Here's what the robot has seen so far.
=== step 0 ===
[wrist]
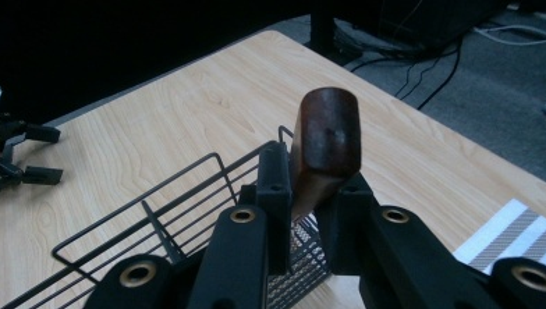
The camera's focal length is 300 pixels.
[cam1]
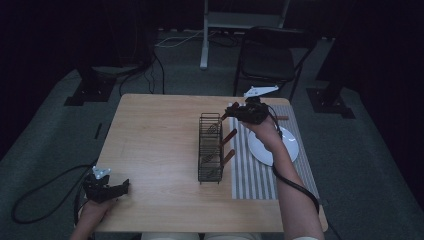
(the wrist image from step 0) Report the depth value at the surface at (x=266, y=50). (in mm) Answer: 569 mm
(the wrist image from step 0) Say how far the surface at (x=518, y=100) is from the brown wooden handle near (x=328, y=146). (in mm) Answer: 1566 mm
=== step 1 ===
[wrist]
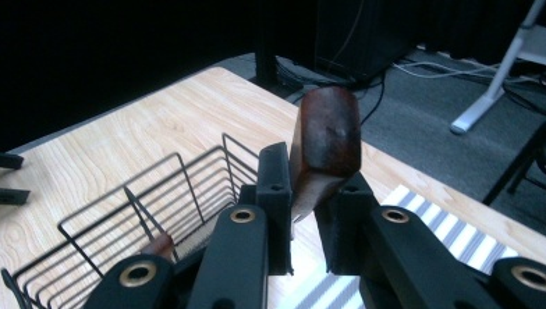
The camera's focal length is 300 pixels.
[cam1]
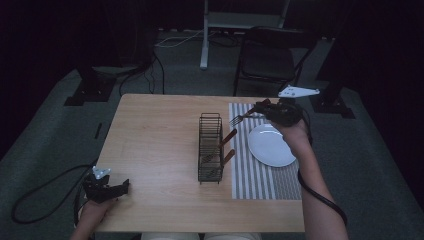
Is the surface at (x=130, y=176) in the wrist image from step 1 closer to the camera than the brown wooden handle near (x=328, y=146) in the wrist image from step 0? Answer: nope
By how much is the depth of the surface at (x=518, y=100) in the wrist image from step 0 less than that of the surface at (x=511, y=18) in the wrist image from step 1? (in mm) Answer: 365 mm
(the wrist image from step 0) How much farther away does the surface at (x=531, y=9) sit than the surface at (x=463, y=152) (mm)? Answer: 1276 mm
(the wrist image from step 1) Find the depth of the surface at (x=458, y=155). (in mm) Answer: 1322 mm
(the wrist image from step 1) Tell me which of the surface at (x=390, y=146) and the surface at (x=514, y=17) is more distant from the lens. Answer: the surface at (x=514, y=17)
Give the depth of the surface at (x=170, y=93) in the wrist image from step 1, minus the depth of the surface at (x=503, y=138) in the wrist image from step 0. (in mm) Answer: -487 mm
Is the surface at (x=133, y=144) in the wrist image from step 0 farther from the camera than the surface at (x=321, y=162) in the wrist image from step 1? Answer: yep
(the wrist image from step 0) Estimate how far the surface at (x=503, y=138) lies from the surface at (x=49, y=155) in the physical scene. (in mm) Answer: 1381 mm
